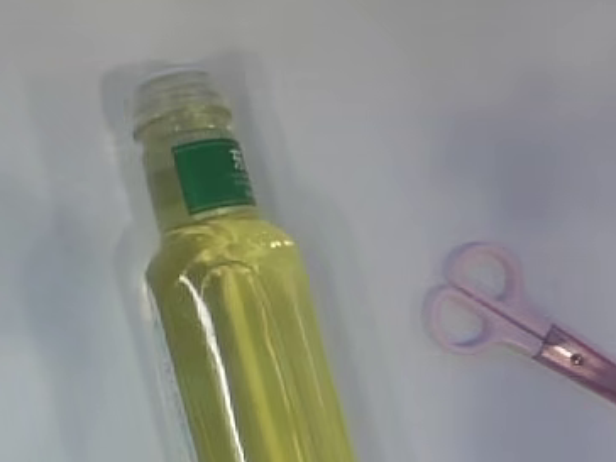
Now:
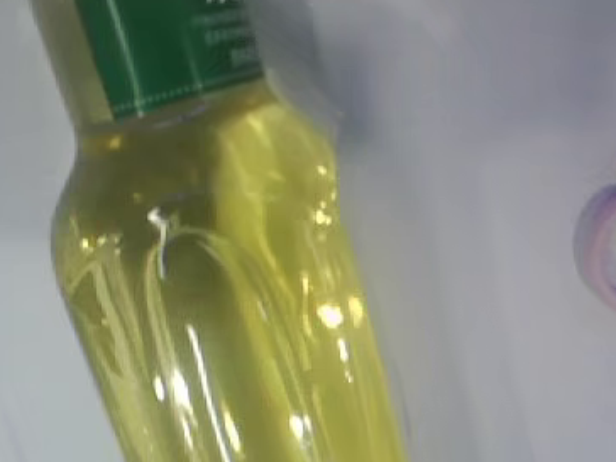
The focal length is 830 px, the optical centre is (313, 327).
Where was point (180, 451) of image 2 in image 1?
[217, 389]
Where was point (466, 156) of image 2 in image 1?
[358, 266]
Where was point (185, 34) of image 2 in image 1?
[225, 181]
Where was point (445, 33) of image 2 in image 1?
[343, 203]
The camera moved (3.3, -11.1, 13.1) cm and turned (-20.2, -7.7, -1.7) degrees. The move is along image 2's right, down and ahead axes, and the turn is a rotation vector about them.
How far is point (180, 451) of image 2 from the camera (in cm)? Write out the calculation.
Same point in image 1: (217, 389)
Lens distortion: small
Corrected for the turn = (217, 389) rotated by (20.2, 7.7, 1.7) degrees = (331, 89)
Parallax in y = 89 - 451 = -362 px
Pixels from centre = 89 - 327 = -238 px
Depth = (focal length · move down - pixels from centre · move ahead) / parallax = (830 · (-11.1) - (-238) · 13.1) / (-362) = (-9213 - (-3117.8)) / (-362) = -6095.2 / (-362) = 16.8 cm
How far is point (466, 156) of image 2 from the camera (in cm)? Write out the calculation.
Same point in image 1: (358, 266)
Lens distortion: small
Corrected for the turn = (358, 266) rotated by (20.2, 7.7, 1.7) degrees = (489, -51)
Parallax in y = -51 - 156 = -207 px
Pixels from centre = -51 - 327 = -378 px
Depth = (focal length · move down - pixels from centre · move ahead) / parallax = (830 · (-11.1) - (-378) · 13.1) / (-207) = (-9213 - (-4951.8)) / (-207) = -4261.2 / (-207) = 20.6 cm
